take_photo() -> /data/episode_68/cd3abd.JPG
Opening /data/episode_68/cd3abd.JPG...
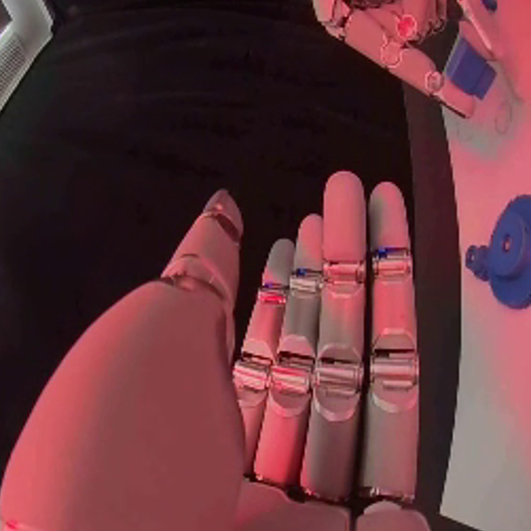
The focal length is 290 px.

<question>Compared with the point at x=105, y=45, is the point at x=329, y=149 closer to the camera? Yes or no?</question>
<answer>yes</answer>
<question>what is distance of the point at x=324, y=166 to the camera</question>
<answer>0.794 meters</answer>
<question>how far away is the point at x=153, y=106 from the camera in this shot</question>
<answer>0.862 meters</answer>
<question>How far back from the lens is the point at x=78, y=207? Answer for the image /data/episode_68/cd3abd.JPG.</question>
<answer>0.733 meters</answer>
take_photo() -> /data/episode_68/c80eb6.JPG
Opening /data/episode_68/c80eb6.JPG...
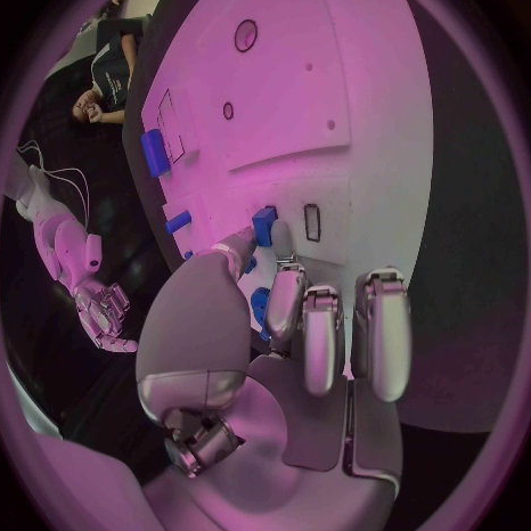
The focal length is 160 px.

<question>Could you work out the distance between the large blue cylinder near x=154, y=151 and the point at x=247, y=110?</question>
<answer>0.175 meters</answer>
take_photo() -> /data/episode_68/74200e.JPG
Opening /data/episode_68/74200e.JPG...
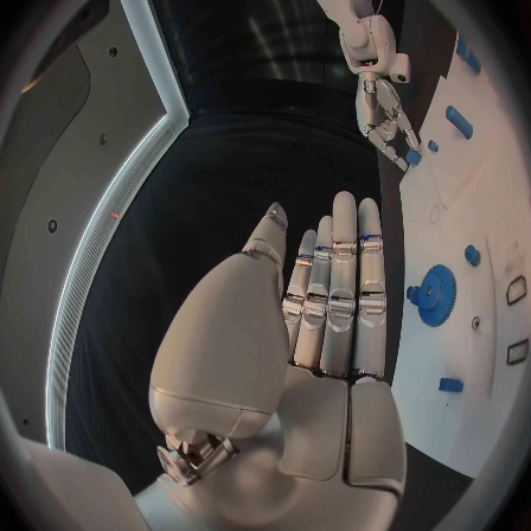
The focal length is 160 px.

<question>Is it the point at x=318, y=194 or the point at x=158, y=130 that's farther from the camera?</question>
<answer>the point at x=158, y=130</answer>
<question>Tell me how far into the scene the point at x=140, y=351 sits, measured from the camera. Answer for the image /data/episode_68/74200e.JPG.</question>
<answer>0.642 meters</answer>
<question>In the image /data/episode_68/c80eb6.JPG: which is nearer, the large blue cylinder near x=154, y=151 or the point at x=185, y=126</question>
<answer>the point at x=185, y=126</answer>
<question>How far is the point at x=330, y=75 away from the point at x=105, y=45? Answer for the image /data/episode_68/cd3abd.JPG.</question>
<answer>0.930 meters</answer>
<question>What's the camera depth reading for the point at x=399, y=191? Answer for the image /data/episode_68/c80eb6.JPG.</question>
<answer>0.069 meters</answer>
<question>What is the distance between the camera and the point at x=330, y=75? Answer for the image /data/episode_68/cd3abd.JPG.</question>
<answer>0.925 meters</answer>
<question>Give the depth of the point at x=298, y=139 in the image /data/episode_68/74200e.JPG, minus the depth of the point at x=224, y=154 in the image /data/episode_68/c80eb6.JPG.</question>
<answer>0.818 meters</answer>
